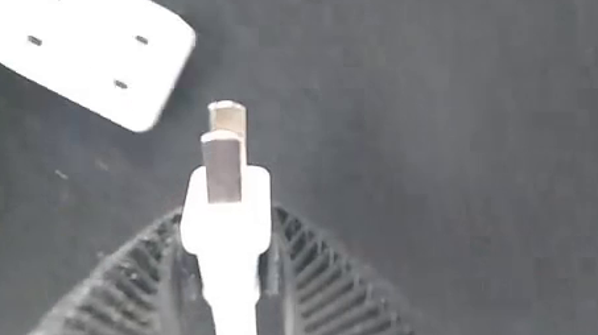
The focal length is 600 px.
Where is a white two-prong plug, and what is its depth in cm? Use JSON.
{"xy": [229, 211], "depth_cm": 11.3}
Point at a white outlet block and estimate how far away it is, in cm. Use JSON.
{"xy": [70, 45], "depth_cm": 14.3}
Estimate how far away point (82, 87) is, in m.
0.144
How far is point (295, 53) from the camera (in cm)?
16.6
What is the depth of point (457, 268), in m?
0.182
